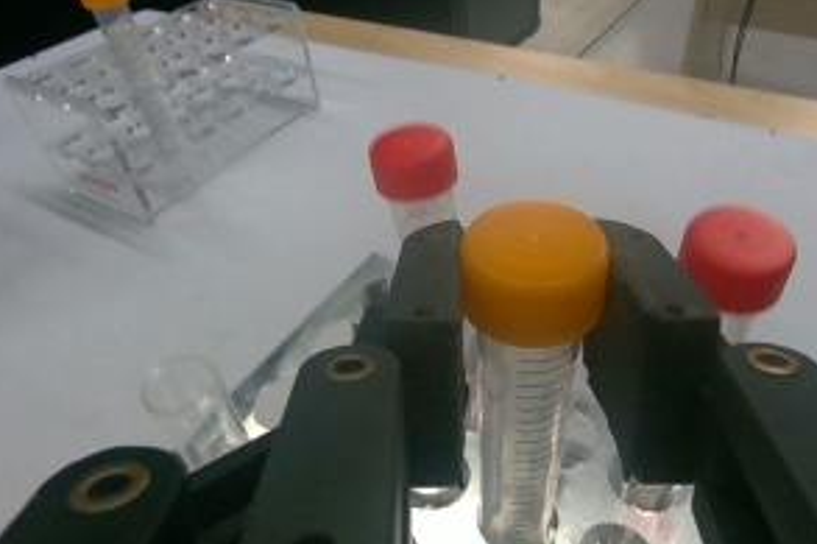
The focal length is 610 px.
If a fog effect that thickens with distance were added to this image, which of the red cap at (414,163) or the orange-capped tube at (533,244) would look more washed out?
=> The red cap
Which way should the camera turn, right or left, for the orange-capped tube to still be visible after whatever is at the centre of the current view has left the frame?
=> Right
A robot reported the red cap at (414,163) as the less distant object compared with the orange-capped tube. Was that report accurate?
=> No
